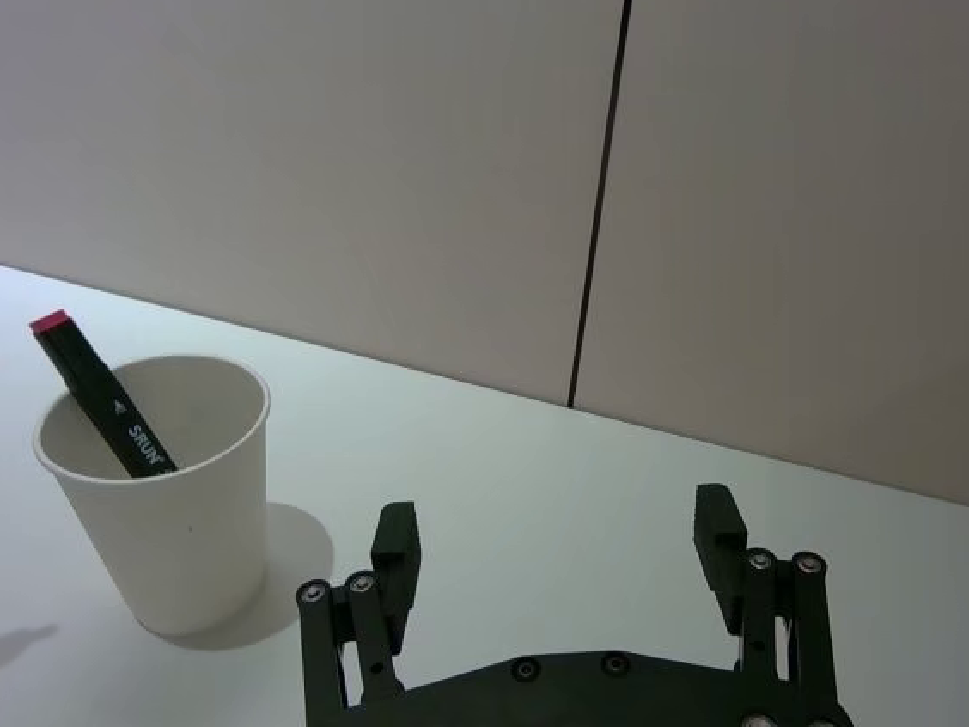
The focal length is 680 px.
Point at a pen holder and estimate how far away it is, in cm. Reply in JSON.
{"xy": [162, 487], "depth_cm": 25.5}
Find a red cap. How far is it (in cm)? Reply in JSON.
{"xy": [52, 322], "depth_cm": 27.9}
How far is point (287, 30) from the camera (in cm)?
42.6
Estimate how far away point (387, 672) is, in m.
0.13
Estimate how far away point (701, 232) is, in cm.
41.0
